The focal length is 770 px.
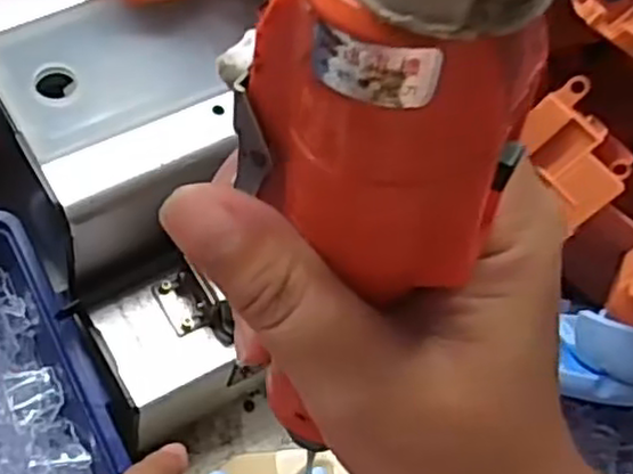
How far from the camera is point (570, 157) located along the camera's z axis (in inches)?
11.89

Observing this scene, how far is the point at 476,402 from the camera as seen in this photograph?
16.4 centimetres

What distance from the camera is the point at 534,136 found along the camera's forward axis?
29.8cm

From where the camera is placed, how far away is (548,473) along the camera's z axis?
0.181 metres

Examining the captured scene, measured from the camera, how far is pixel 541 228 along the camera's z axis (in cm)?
17.0

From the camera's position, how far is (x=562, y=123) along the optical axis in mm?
295

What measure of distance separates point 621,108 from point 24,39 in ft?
0.789

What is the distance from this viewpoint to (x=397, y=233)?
0.150 meters

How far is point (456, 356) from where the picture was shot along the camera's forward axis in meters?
0.164

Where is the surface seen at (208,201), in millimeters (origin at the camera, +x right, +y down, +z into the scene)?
(-21, -7, 147)

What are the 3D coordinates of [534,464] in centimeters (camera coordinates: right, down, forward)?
(4.7, 5.1, 17.8)

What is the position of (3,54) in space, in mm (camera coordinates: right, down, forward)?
(-117, -69, 280)

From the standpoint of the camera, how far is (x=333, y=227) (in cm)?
15.3

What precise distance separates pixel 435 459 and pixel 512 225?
0.051 metres
